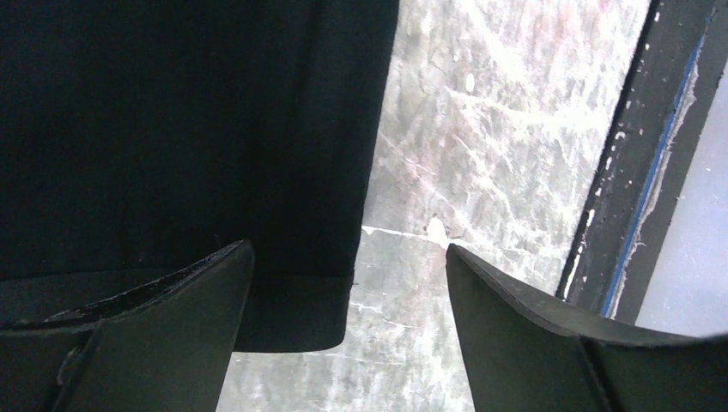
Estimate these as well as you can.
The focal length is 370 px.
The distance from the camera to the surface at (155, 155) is 132 mm.
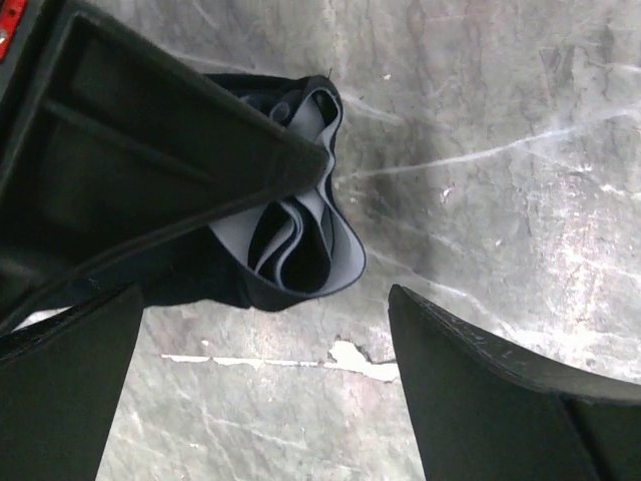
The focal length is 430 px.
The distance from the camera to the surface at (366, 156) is 160 mm.
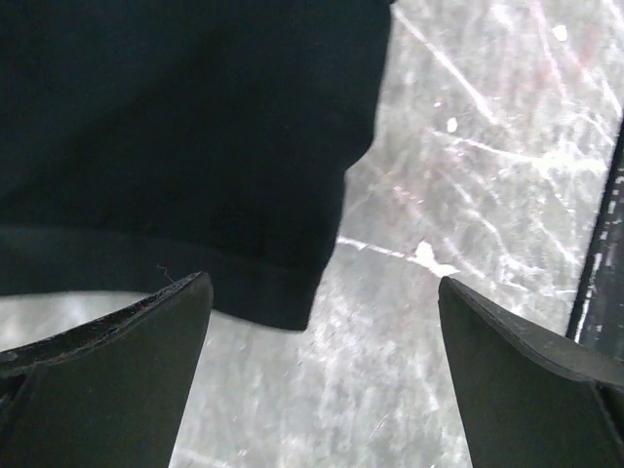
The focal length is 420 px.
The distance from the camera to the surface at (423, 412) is 257 mm.
